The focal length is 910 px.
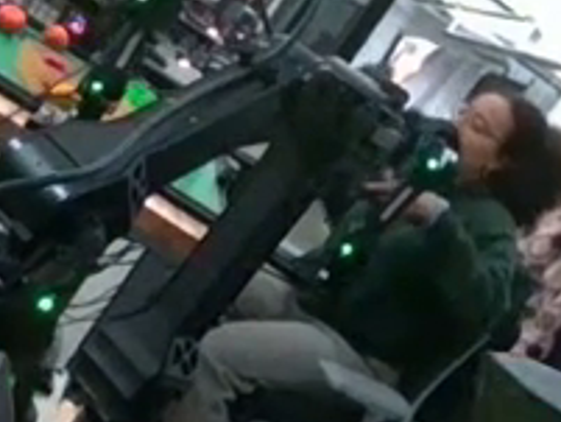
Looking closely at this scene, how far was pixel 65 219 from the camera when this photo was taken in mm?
485

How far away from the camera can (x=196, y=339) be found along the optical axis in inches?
26.71

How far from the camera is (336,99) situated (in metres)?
0.605

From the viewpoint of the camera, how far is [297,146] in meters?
0.648

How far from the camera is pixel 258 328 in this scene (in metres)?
1.852

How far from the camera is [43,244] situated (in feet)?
1.595

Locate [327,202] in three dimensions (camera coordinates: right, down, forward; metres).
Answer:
(0.033, -0.006, 0.689)

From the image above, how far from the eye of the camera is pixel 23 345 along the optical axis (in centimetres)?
51.3

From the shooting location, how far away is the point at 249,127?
1.872ft

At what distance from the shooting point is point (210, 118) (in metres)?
0.547
